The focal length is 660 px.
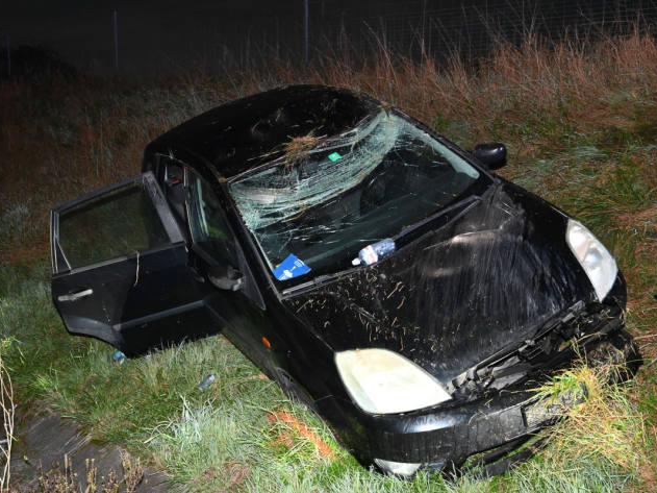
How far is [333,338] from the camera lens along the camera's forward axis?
3.00m

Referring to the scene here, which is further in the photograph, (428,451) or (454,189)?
(454,189)

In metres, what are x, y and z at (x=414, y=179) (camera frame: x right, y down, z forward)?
(0.52, -0.40, 3.97)

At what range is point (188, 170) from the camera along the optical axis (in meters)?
4.12

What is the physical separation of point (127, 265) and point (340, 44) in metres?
6.60

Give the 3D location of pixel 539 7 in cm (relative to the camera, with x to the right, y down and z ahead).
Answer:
(312, -353, 969)

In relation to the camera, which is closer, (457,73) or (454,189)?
(454,189)

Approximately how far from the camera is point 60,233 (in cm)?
441

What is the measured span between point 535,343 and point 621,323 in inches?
18.5

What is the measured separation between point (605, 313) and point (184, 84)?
11.5 m

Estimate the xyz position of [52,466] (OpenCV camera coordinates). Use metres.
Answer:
(-1.62, 1.29, 3.85)

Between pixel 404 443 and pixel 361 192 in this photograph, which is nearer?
pixel 404 443

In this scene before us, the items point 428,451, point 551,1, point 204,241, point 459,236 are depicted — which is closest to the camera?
point 428,451

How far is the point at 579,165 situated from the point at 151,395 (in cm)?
381

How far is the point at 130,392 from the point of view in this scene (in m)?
4.41

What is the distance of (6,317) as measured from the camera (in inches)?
229

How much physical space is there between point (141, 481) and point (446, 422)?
6.12ft

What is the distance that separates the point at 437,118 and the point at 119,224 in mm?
3549

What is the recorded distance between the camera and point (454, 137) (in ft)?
22.2

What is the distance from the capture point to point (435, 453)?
2694 mm

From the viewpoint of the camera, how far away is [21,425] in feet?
14.8

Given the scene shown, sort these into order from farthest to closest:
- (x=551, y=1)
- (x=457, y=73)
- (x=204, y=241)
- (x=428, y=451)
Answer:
1. (x=551, y=1)
2. (x=457, y=73)
3. (x=204, y=241)
4. (x=428, y=451)

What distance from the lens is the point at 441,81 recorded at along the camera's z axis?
758cm
